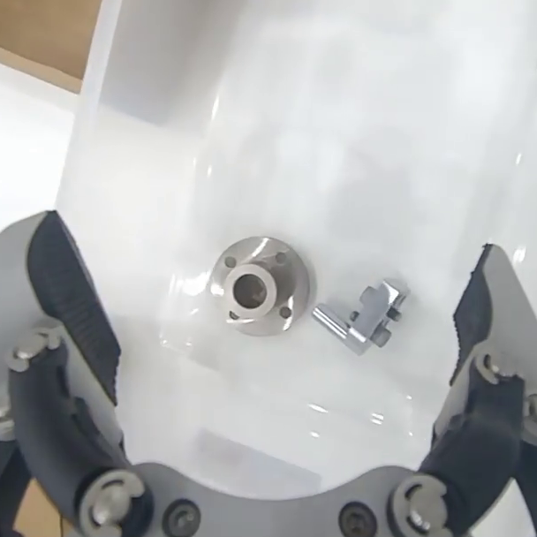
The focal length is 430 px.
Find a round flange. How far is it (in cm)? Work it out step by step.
Pixel: (258, 282)
Edges: (237, 241), (285, 330)
Size in the image = sqrt((285 - 237)^2 + (330 - 241)^2) = 101 px
True size: about 5.7 cm
Depth = focal length * true size / size in the image = 430 * 5.7 / 101 = 24.3 cm
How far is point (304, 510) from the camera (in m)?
0.060
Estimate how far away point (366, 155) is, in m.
0.228
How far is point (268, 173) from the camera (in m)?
0.243
